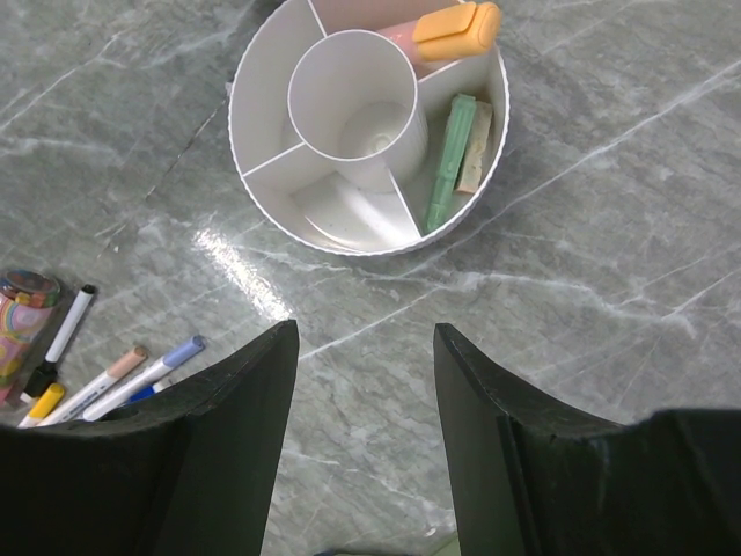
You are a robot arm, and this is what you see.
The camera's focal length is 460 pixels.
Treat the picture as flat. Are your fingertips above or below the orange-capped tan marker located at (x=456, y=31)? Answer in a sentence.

The fingertips appear below the orange-capped tan marker located at (x=456, y=31) in the picture.

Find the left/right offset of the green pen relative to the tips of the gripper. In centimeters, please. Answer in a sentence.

The lateral shift required before the jaws line up with the green pen is 5.3 cm right.

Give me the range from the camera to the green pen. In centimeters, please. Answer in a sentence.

The estimated depth of the green pen from the camera is 25.9 cm.

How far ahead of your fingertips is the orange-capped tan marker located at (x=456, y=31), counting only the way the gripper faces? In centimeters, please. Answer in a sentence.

For the fingertips to be even with the orange-capped tan marker located at (x=456, y=31), the arm must advance 14.2 cm.

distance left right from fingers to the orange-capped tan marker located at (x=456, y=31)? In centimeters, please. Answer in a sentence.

The horizontal offset in the image from the tool tip to the orange-capped tan marker located at (x=456, y=31) is 4.0 cm right.

